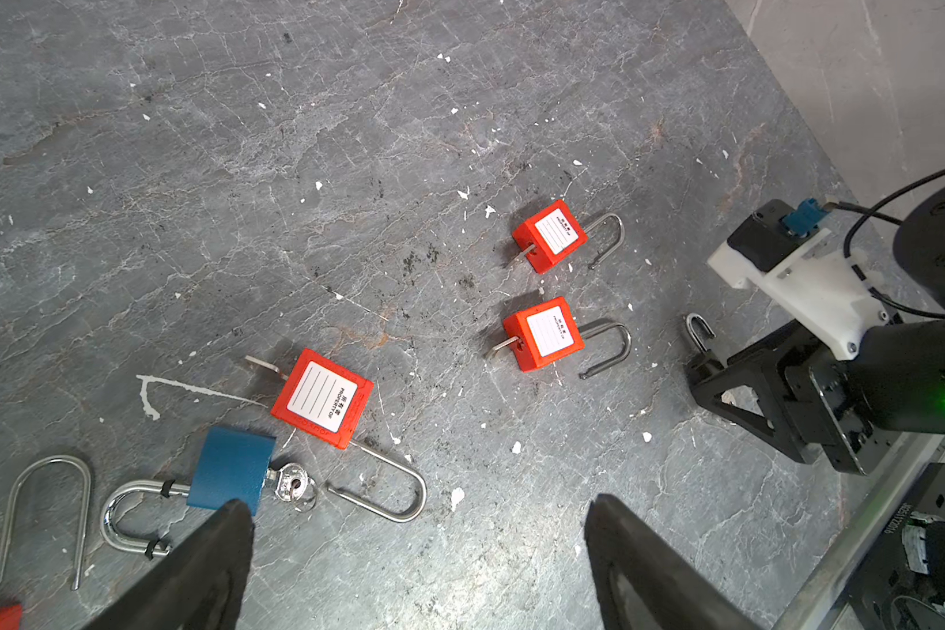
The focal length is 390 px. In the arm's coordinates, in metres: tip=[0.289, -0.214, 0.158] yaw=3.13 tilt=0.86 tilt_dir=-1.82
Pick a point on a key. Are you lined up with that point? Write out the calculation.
Key: pixel (293, 485)
Spot straight below the gripper: (350, 488)
Offset right in the picture ≈ -0.032 m
Offset up in the picture ≈ 0.003 m
Picture right, in the arm's axes = (cos(yaw), sin(yaw)) = (cos(3.13), sin(3.13)) = (-1.000, 0.012)
Picture up, in the arm's axes = (-sin(yaw), cos(yaw)) = (-0.012, -1.000)
Move = offset right × picture right + offset up × picture up = -0.032 × (-1.000, 0.012) + 0.003 × (-0.012, -1.000) = (0.032, -0.003) m
Target = tip + move = (0.289, -0.214) + (0.032, -0.003) = (0.321, -0.217) m
Length of the move = √(0.032² + (-0.003)²) = 0.032 m
Lined up (within 0.02 m)? 0.032 ≥ 0.02, so no
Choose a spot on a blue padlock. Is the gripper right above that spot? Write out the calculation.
Blue padlock: pixel (231, 471)
Spot straight below the gripper: (350, 488)
Offset right in the picture ≈ -0.063 m
Offset up in the picture ≈ 0.009 m
Picture right, in the arm's axes = (cos(yaw), sin(yaw)) = (cos(3.13), sin(3.13)) = (-1.000, 0.012)
Picture up, in the arm's axes = (-sin(yaw), cos(yaw)) = (-0.012, -1.000)
Move = offset right × picture right + offset up × picture up = -0.063 × (-1.000, 0.012) + 0.009 × (-0.012, -1.000) = (0.063, -0.010) m
Target = tip + move = (0.289, -0.214) + (0.063, -0.010) = (0.352, -0.224) m
Length of the move = √(0.063² + (-0.010)²) = 0.064 m
Lined up (within 0.02 m)? 0.064 ≥ 0.02, so no
